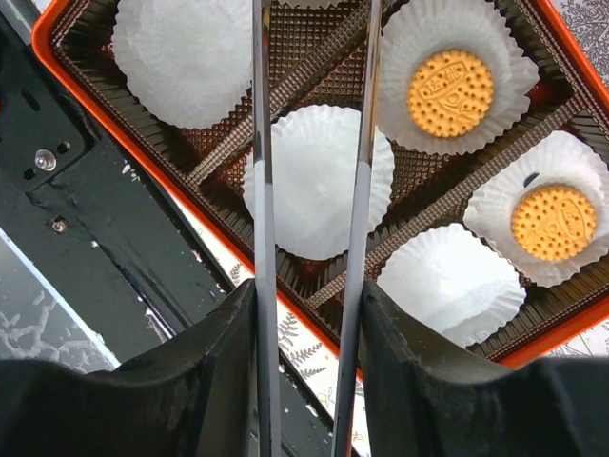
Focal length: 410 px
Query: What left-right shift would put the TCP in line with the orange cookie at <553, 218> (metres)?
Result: 0.152 metres right.
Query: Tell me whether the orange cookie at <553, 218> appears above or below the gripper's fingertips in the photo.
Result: Above.
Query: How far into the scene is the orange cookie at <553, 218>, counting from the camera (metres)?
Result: 0.256 metres.
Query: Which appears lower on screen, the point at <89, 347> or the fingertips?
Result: The point at <89, 347>.
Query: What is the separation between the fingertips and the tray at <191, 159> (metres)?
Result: 0.140 metres.
